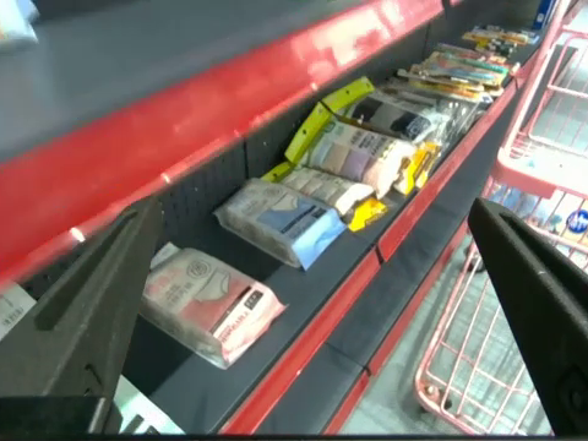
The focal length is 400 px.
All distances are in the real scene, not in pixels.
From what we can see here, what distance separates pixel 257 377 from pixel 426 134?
0.577 m

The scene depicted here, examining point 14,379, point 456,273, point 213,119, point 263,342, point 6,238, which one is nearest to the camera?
point 14,379

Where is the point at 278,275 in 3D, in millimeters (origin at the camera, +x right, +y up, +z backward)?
(-26, -90, -663)

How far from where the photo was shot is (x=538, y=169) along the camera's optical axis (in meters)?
0.529

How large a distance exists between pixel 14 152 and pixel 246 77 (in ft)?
0.427

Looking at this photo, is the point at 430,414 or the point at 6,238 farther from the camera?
the point at 430,414

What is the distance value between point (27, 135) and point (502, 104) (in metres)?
1.228

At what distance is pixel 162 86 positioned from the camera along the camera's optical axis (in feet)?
0.674

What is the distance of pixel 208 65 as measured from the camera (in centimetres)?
22.3

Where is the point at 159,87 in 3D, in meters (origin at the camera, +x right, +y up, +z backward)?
(-0.068, 0.067, -0.204)

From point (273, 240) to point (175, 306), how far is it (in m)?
0.191

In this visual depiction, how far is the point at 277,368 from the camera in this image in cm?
55.6

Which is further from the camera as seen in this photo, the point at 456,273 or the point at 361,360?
the point at 456,273

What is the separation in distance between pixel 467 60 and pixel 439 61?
0.314ft

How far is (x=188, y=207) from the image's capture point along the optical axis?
74.5 centimetres

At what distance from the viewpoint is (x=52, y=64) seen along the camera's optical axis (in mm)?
229

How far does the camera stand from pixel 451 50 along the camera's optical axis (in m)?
1.320

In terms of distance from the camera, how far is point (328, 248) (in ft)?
2.330

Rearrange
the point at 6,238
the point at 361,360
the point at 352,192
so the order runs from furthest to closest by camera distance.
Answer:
the point at 361,360
the point at 352,192
the point at 6,238

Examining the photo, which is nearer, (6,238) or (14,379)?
(14,379)

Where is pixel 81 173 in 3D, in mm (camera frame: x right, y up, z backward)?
(-95, 21, -178)

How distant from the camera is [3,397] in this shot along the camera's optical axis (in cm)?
6.4

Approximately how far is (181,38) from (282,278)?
1.520 feet
